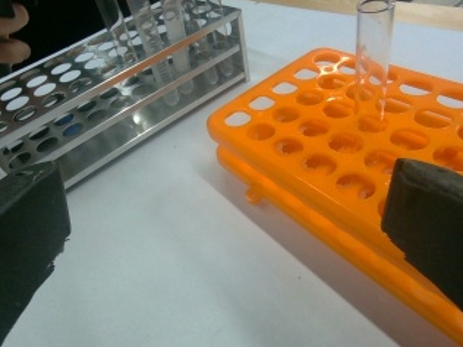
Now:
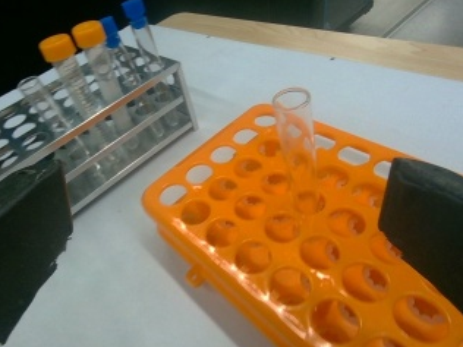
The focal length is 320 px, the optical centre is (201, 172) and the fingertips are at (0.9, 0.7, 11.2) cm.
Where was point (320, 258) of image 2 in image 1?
[383, 165]
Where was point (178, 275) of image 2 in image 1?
[235, 199]
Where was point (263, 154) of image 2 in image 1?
[324, 87]
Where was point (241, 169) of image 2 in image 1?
[302, 99]
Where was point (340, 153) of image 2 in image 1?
[402, 86]
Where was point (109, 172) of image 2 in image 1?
[164, 112]
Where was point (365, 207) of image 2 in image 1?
[428, 127]
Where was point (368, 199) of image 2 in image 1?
[431, 122]
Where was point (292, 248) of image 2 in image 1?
[356, 157]
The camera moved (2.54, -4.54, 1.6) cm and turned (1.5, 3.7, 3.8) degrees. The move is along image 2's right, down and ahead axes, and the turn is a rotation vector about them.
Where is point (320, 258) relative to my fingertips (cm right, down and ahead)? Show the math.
Same point in image 1: (383, 165)
Lens distortion: small
With the camera's turn undone = (383, 165) rotated by (-1.5, -3.7, -3.8) degrees = (356, 163)
Shift in y = 163 - 258 = -95 px
Pixels from centre = 163 - 172 = -9 px
Depth = (focal length * move down - pixels from centre * move ahead) / shift = (320 * (-4.54) - (-9) * 1.6) / (-95) = (-1452.8 - (-14.4)) / (-95) = -1438.4 / (-95) = 15.1 cm
Right of the camera = (x - centre x) * depth / focal length = (320 - 201) * 15.1 / 320 = 5.6 cm
Down from the camera = (y - centre y) * depth / focal length = (258 - 172) * 15.1 / 320 = 4.1 cm
Offset = (right, down, depth) - fingertips = (5.6, 4.1, 15.1) - (0.9, 0.7, 11.2) = (4.7, 3.4, 3.9) cm
Between the fingers? no
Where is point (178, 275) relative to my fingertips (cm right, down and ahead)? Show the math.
Same point in image 1: (235, 199)
Lens distortion: small
With the camera's turn undone = (235, 199) rotated by (-1.5, -3.7, -3.8) degrees = (216, 206)
Shift in y = 206 - 275 = -69 px
Pixels from centre = 206 - 172 = 34 px
Depth = (focal length * move down - pixels from centre * move ahead) / shift = (320 * (-4.54) - 34 * 1.6) / (-69) = (-1452.8 - 54.4) / (-69) = -1507.2 / (-69) = 21.8 cm
Right of the camera = (x - centre x) * depth / focal length = (178 - 201) * 21.8 / 320 = -1.6 cm
Down from the camera = (y - centre y) * depth / focal length = (275 - 172) * 21.8 / 320 = 7.0 cm
Offset = (right, down, depth) - fingertips = (-1.6, 7.0, 21.8) - (0.9, 0.7, 11.2) = (-2.5, 6.3, 10.6) cm
Between the fingers? no
